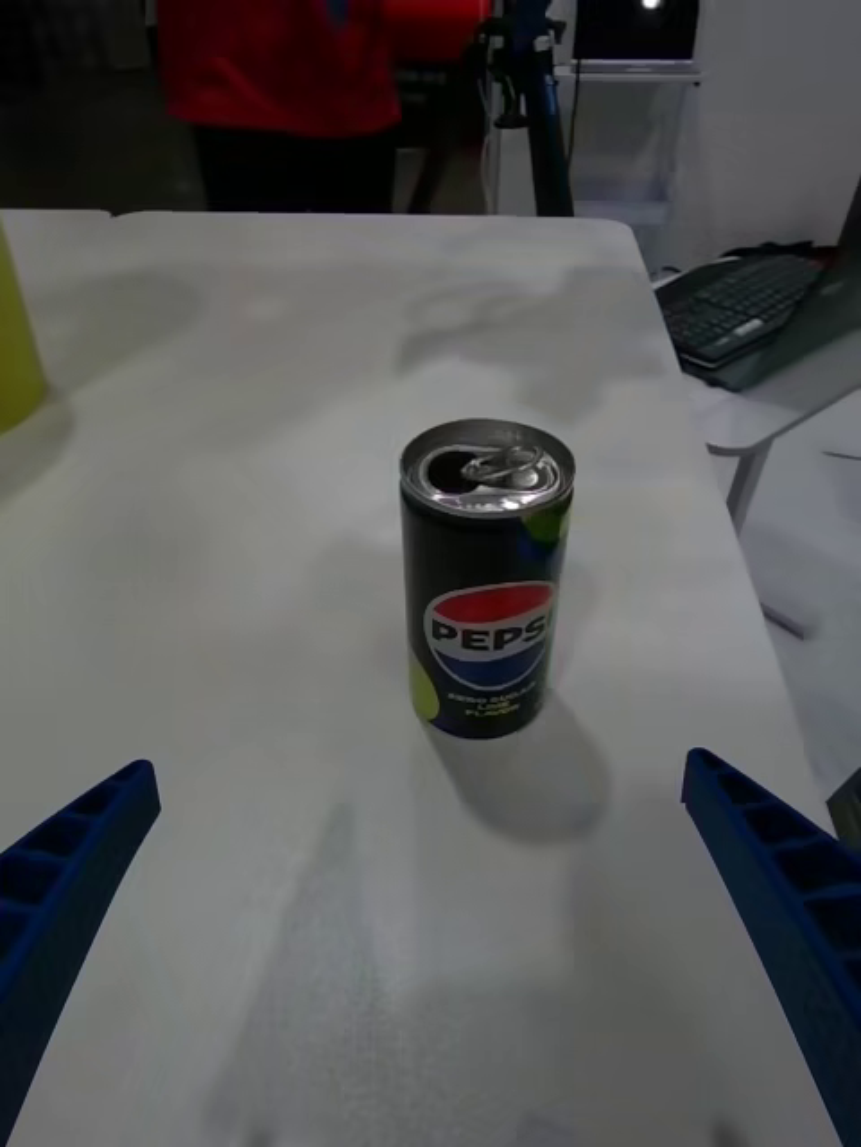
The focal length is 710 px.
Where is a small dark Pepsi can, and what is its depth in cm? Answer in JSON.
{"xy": [485, 576], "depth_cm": 20.4}
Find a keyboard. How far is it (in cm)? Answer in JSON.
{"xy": [754, 309], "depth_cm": 93.3}
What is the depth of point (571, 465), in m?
0.207
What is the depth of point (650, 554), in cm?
33.8
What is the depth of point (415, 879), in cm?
21.9
